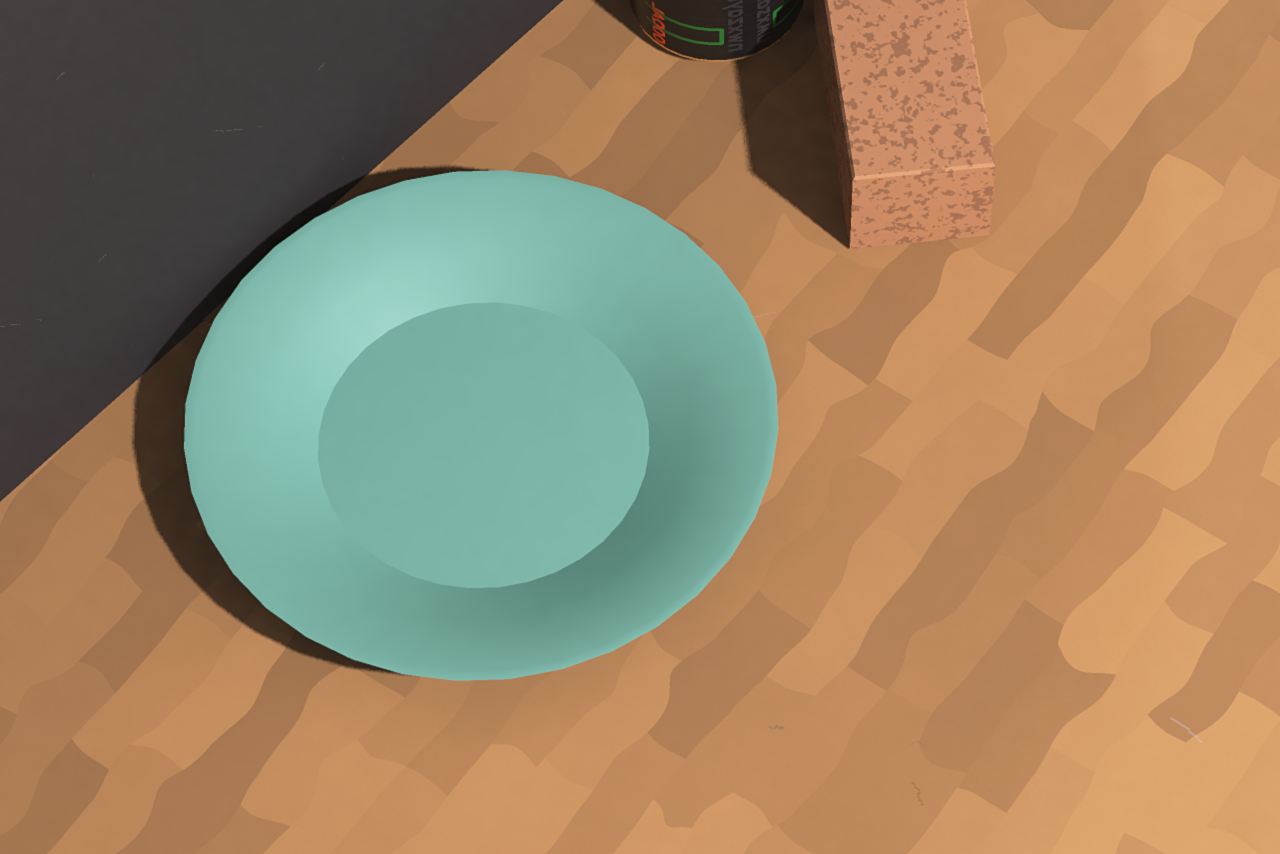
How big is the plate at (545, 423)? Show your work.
Real span ≈ 16.5 cm
Edge pixels: (185, 434), (777, 416)
Apparent span = √((777 - 185)² + (434 - 416)²) = 592 px
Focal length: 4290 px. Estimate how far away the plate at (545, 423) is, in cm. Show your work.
Depth = focal length · real span / apparent span = 4290 · 16.5 / 592 = 119.6 cm
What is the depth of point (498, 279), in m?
1.235
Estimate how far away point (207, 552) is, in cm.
119.8
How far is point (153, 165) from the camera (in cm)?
116.2
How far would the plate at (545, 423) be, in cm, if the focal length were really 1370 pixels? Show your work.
Depth = focal length · real span / apparent span = 1370 · 16.5 / 592 = 38.2 cm
